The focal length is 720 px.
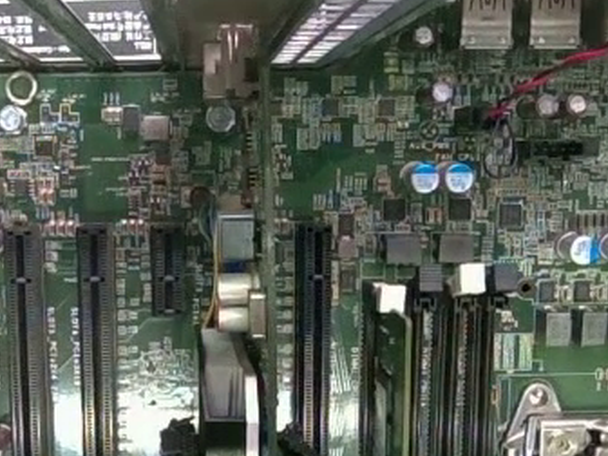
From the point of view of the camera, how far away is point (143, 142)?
0.643ft

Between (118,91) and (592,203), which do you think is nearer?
(118,91)

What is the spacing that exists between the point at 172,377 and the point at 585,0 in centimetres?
15.0

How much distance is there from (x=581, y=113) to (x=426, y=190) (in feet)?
0.150

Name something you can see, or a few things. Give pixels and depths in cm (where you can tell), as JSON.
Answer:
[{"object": "gpu", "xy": [227, 400]}, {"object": "green motherboard", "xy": [109, 149], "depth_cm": 19.5}]

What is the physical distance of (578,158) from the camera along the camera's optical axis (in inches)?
8.32

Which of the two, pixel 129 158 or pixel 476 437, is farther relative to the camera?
pixel 476 437

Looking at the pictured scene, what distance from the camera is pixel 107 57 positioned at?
177mm

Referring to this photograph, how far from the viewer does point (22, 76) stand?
189mm

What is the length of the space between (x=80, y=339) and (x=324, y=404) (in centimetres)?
7.3

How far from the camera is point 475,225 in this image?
8.34 inches

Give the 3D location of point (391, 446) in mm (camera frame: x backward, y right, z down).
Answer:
(-213, 25, 64)

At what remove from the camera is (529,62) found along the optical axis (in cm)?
20.8

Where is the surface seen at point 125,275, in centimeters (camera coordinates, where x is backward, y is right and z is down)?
(-19.9, -5.1, 1.4)

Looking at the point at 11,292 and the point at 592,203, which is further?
the point at 592,203

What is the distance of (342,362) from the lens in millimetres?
210

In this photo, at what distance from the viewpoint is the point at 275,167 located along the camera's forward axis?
202 millimetres

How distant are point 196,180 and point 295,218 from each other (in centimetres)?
3.0
